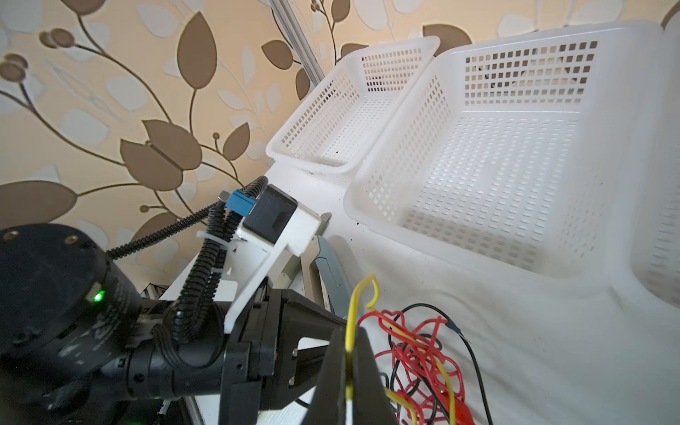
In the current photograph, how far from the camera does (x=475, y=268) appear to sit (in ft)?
0.681

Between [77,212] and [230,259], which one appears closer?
[230,259]

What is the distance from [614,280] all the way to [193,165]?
0.743 meters

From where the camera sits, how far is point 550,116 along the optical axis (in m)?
0.371

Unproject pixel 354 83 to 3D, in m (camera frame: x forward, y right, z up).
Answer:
(0.633, 0.016, 0.306)

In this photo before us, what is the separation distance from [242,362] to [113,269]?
8.1cm

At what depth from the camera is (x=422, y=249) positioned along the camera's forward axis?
240 mm

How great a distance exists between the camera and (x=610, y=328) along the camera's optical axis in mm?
226

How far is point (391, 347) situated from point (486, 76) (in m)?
0.423

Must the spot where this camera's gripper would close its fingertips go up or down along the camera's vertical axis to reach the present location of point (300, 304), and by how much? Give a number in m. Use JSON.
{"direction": "down", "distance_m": 0.022}

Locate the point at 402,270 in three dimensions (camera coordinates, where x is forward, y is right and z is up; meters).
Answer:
(0.345, 0.078, -0.086)

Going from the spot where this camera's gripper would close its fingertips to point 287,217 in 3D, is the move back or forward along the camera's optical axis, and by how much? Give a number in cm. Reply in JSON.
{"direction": "forward", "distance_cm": 6.4}

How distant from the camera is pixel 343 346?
82mm

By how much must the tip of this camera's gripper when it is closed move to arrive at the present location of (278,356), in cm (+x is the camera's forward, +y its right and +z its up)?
(6.8, -4.7, -4.5)

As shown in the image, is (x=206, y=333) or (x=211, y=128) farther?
(x=211, y=128)

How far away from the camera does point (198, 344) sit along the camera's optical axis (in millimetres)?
149

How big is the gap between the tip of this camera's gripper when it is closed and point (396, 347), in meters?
0.216

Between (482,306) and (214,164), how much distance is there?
67.0cm

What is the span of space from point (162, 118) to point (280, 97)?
0.313 meters

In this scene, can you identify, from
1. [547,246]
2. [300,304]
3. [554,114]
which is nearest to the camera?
[300,304]

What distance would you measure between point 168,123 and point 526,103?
0.726 metres

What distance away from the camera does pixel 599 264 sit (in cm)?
17.1

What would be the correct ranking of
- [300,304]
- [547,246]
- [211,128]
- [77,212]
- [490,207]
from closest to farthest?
[300,304] < [547,246] < [490,207] < [77,212] < [211,128]

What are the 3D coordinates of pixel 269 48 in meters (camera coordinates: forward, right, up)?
(0.667, -0.222, 0.416)

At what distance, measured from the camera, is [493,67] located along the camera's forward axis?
390mm

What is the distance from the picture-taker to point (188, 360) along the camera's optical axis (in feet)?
0.479

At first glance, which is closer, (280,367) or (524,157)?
(280,367)
